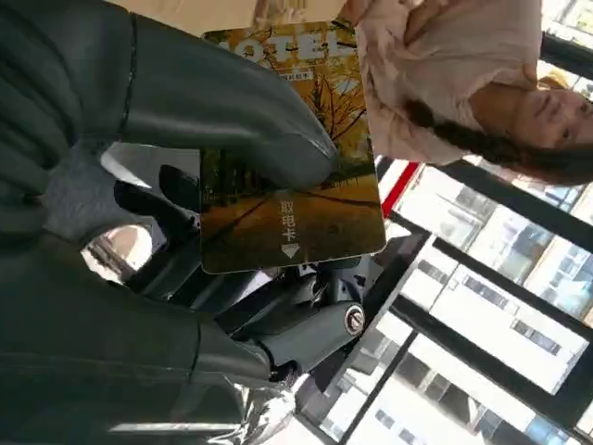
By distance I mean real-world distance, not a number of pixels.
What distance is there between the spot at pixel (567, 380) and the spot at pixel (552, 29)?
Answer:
About 301 centimeters
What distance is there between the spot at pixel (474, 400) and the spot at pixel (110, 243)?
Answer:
About 307 centimeters
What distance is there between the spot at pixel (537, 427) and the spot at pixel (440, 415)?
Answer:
About 74 centimeters
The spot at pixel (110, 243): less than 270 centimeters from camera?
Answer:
Yep
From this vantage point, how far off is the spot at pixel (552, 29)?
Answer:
About 344 centimeters
